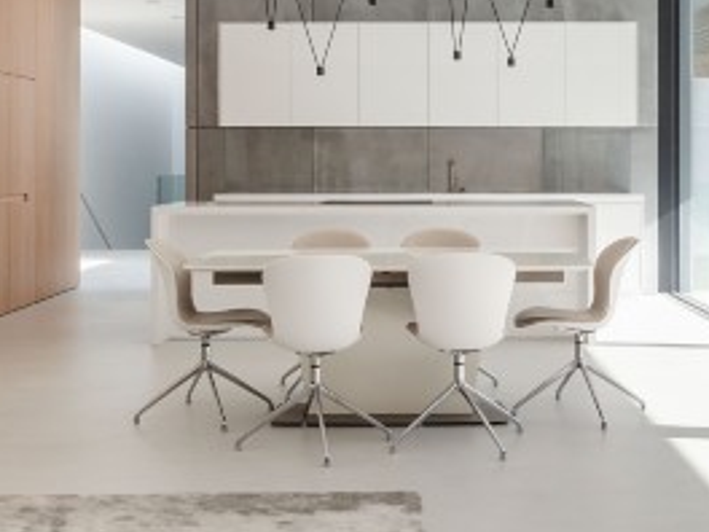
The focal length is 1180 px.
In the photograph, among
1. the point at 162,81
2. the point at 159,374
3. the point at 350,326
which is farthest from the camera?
the point at 162,81

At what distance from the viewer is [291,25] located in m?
10.1

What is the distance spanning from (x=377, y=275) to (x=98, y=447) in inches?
54.1

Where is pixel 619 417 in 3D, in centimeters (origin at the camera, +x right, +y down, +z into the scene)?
(123, 70, 547)

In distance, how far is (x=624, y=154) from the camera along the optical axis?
10.2m

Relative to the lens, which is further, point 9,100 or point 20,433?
point 9,100

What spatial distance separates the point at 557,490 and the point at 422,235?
239 cm

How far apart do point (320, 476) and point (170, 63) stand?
15458mm

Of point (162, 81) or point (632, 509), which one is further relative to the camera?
point (162, 81)

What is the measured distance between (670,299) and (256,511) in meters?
6.56

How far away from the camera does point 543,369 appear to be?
671 centimetres

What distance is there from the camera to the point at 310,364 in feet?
17.2

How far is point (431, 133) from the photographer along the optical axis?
10.3m

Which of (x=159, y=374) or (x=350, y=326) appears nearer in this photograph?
(x=350, y=326)

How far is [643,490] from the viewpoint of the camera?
14.1ft

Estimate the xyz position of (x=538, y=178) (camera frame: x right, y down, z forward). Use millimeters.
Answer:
(1623, -769, 10290)

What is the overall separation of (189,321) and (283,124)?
4676 mm

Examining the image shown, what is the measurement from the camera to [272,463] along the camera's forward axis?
4.83 meters

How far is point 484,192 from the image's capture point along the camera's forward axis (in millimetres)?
10346

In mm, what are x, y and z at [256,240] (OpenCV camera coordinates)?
(-613, -171, 7606)

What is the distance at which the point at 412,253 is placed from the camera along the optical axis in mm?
5445

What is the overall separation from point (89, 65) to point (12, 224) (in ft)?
25.2

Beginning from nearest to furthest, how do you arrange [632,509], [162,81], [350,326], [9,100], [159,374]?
1. [632,509]
2. [350,326]
3. [159,374]
4. [9,100]
5. [162,81]
